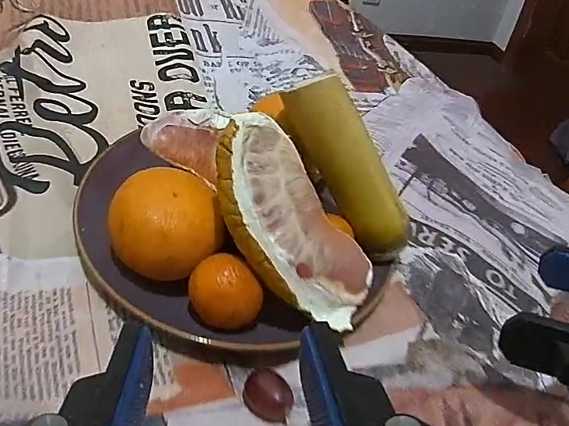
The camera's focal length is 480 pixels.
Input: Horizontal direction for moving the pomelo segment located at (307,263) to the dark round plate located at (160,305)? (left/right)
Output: Left
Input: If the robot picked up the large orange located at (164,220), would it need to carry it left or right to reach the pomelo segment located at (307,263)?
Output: Right
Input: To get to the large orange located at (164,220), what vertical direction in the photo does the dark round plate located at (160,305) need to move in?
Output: Up
